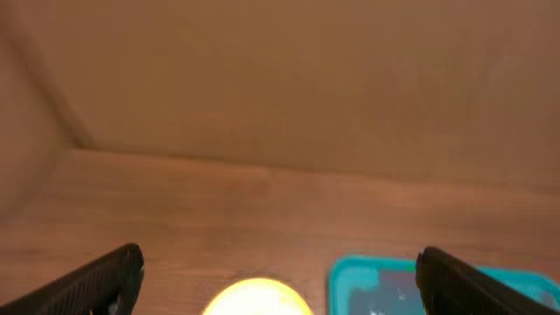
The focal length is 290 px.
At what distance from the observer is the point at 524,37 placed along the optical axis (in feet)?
1.398

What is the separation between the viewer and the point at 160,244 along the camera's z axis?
1.764 feet

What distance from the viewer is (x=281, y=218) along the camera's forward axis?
586mm

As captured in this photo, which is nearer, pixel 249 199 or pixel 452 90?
pixel 452 90

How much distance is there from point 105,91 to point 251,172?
351mm

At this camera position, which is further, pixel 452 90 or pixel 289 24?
pixel 452 90

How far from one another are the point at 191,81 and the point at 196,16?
0.420 ft

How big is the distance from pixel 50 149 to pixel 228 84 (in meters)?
0.480

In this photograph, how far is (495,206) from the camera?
0.619 m

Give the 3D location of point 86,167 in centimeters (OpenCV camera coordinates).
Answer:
(-45.8, 2.1, 65.9)

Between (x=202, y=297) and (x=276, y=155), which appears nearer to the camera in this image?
(x=202, y=297)

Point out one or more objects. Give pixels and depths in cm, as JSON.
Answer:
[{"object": "plate", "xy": [258, 300], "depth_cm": 46.4}]

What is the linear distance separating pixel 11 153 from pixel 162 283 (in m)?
0.423

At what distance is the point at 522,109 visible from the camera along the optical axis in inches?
20.23

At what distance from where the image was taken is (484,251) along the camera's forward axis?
54.8 cm

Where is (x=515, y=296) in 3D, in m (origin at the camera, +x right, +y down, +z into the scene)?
(0.052, 0.031, 0.063)

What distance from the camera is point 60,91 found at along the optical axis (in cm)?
59.8

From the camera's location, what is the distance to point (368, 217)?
592mm
